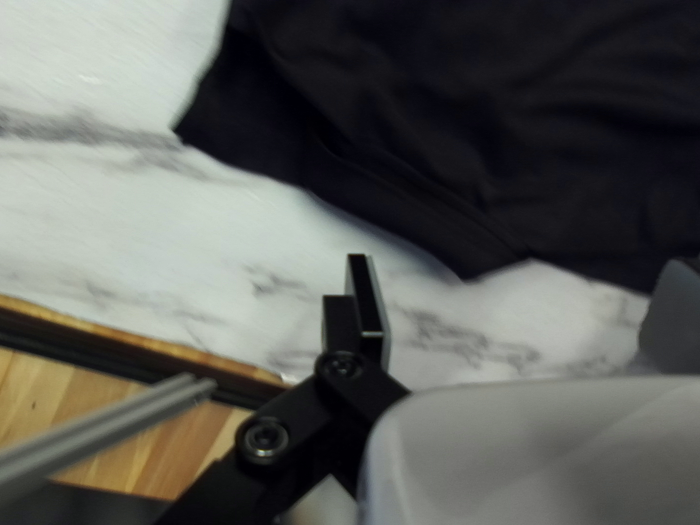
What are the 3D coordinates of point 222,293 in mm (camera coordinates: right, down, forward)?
(-96, 23, 376)

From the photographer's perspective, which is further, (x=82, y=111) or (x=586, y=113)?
(x=586, y=113)

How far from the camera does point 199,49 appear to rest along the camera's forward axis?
0.969 feet

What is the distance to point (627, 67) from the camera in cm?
38.3

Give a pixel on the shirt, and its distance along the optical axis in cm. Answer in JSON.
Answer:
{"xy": [525, 137], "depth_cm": 36.8}

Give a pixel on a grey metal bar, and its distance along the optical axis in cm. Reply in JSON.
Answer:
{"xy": [69, 438], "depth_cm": 28.0}

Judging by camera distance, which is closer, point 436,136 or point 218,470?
point 218,470

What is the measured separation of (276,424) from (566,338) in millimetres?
463

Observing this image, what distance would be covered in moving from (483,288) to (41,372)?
0.36 m

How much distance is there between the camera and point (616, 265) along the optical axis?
0.48 m

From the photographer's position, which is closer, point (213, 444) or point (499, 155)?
point (499, 155)

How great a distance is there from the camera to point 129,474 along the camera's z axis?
43.9 cm

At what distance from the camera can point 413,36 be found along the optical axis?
0.31 m

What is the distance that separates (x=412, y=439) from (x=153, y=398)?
0.32 m

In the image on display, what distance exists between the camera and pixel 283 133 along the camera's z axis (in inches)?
13.02

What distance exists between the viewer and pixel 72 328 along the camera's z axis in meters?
0.35

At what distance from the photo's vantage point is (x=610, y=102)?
386 millimetres

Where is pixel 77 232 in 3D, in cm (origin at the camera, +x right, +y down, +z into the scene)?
(-18.0, -2.0, 32.2)

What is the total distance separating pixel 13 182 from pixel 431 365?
1.178 feet
